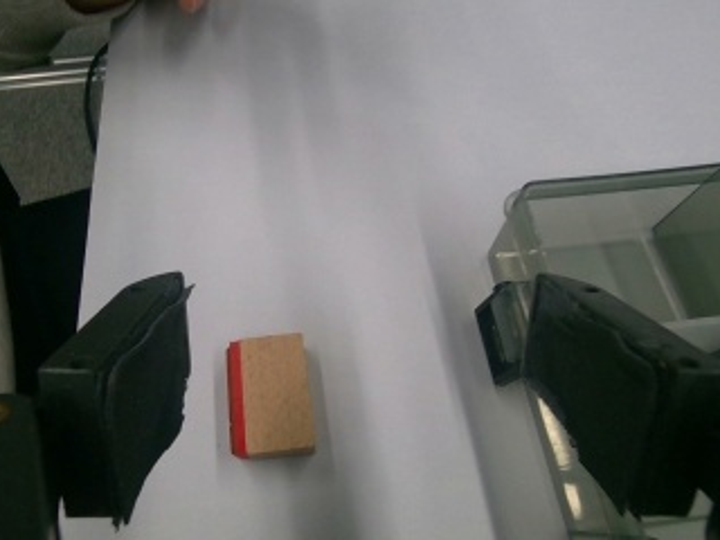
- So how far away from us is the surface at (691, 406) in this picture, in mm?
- The depth is 67 mm.
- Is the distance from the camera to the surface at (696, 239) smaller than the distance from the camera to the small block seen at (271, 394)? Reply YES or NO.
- NO
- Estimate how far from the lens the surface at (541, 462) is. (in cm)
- It's roughly 15.7 cm from the lens.
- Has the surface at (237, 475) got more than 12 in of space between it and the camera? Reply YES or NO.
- NO
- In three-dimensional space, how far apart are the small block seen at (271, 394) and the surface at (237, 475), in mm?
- Roughly 30 mm in a straight line.
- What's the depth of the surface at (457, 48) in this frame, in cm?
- It's 23.7 cm away.
